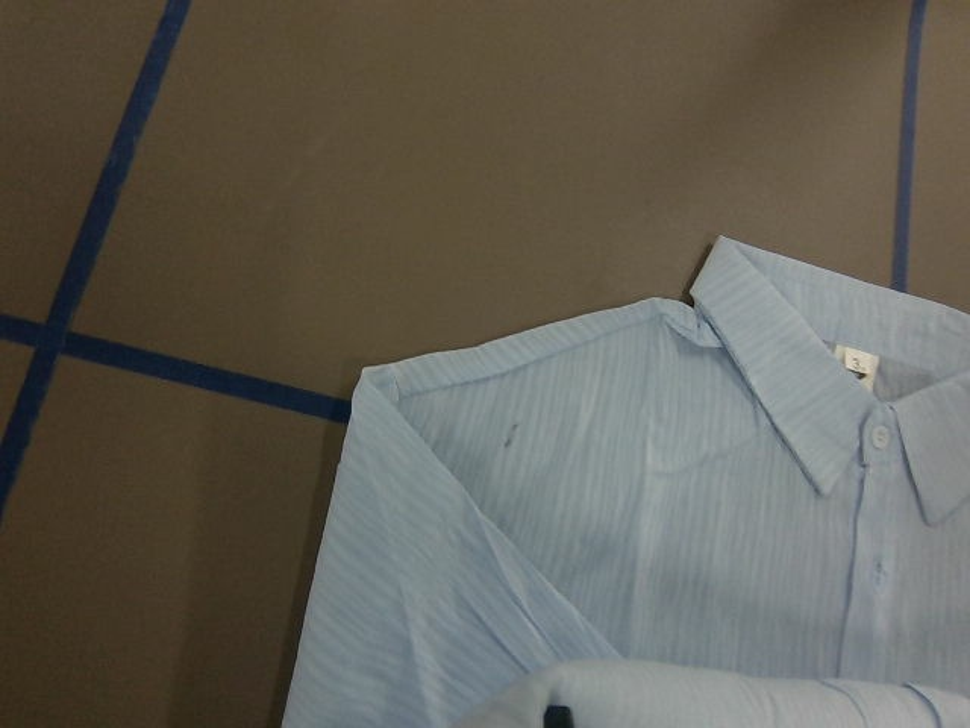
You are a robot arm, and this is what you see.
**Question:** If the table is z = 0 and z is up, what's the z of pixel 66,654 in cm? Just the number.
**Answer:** 0.0

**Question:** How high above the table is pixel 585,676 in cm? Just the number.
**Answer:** 9.5

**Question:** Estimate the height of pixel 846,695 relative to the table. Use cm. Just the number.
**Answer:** 6.3

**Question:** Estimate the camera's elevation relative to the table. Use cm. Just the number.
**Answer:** 31.0

